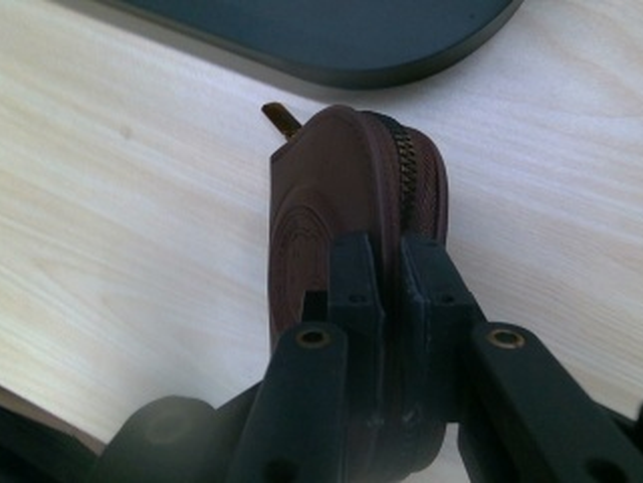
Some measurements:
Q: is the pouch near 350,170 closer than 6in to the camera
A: yes
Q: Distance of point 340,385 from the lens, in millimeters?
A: 60mm
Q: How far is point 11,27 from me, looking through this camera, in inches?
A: 8.6in
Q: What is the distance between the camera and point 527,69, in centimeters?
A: 17.0cm
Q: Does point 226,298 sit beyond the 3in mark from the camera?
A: yes
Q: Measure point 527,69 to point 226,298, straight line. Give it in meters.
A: 0.164m
